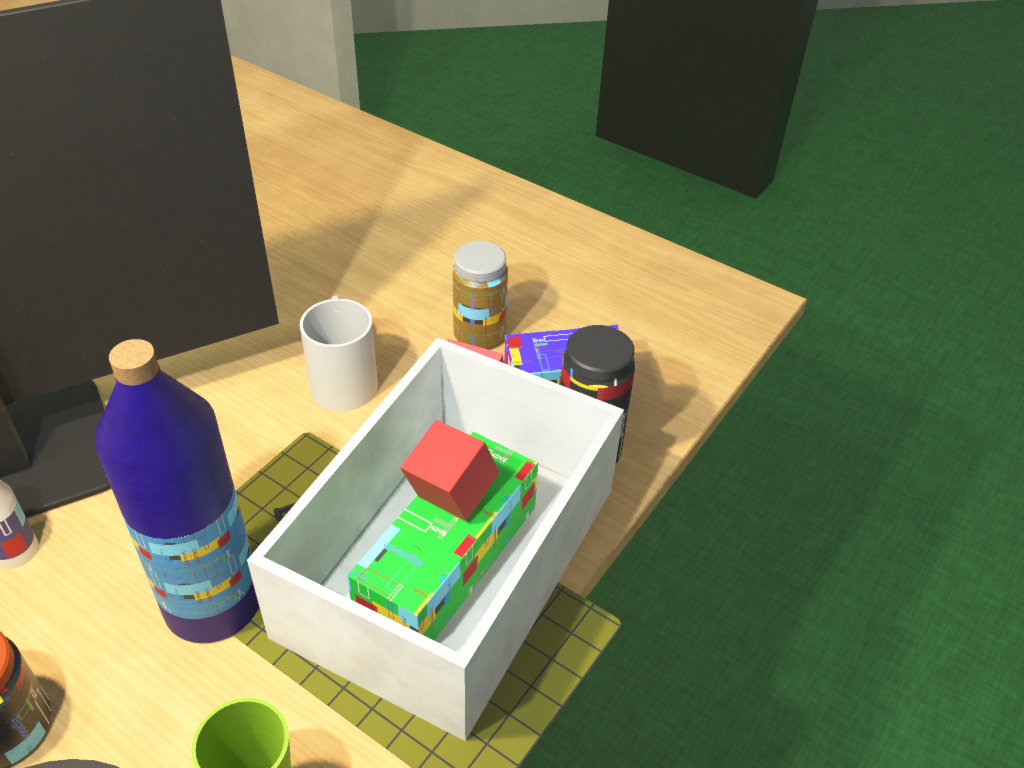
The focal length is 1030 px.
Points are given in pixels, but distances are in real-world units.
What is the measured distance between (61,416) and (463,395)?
425mm

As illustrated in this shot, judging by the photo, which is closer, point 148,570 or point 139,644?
point 148,570

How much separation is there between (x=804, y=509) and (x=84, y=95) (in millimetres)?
1537

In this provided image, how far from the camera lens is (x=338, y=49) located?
2409 mm

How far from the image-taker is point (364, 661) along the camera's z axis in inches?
33.13

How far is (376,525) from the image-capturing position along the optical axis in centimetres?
99.5

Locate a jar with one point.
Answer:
(480,294)

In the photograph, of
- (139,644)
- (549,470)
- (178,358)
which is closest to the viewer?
(139,644)

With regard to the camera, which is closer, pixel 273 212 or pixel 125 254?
pixel 125 254

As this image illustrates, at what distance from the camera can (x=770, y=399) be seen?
2182 mm

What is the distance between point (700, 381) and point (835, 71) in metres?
2.384

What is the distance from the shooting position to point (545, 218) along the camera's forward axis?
4.455ft

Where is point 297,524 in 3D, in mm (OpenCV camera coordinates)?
(-180, 118, 862)

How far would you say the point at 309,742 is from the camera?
845 mm

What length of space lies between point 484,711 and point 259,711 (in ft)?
0.652

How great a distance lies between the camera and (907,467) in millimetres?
2060

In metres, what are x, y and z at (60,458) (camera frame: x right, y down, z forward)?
(-0.455, 0.075, 1.036)

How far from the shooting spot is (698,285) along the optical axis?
1.270m

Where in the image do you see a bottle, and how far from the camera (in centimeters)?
(176,497), 76.3 centimeters
